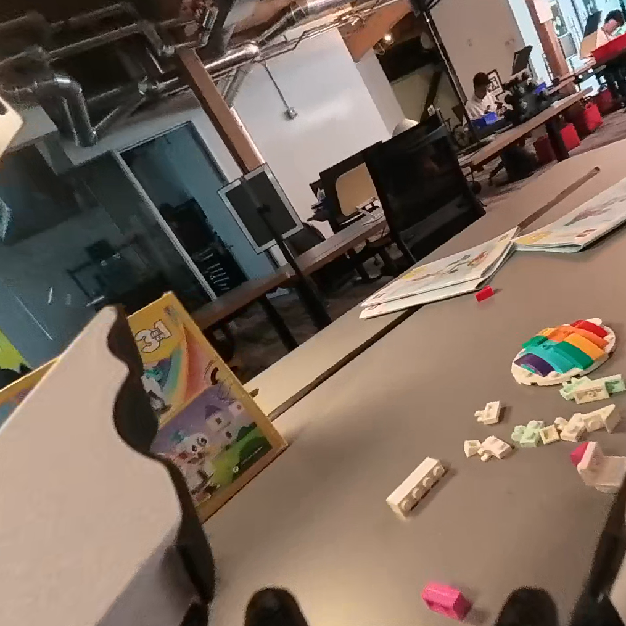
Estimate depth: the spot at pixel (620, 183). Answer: 51.1 cm
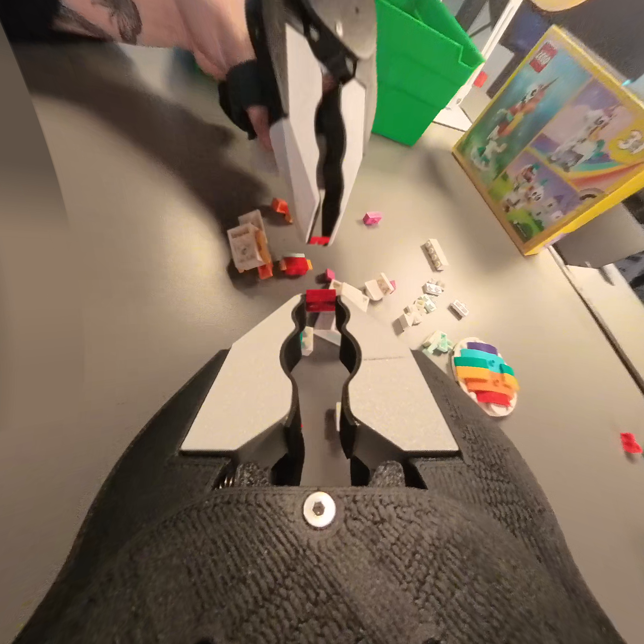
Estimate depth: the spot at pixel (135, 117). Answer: 20.7 cm
